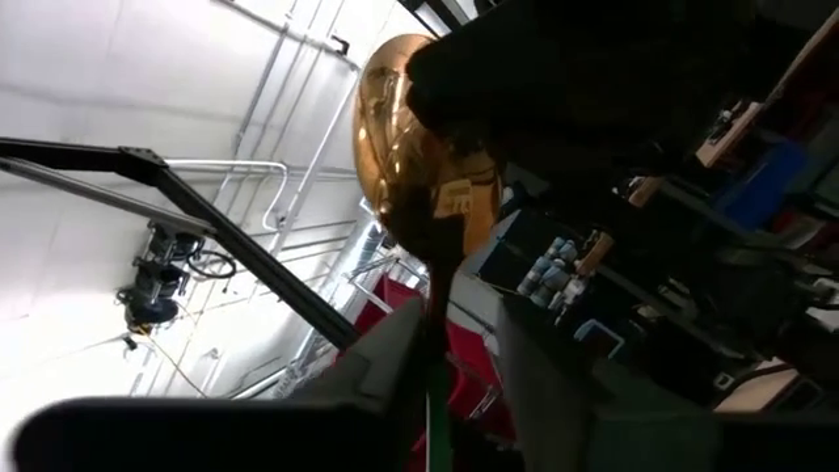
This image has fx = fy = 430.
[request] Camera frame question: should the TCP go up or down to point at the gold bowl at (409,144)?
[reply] Up.
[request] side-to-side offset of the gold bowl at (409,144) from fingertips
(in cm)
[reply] Left 1.3 centimeters.
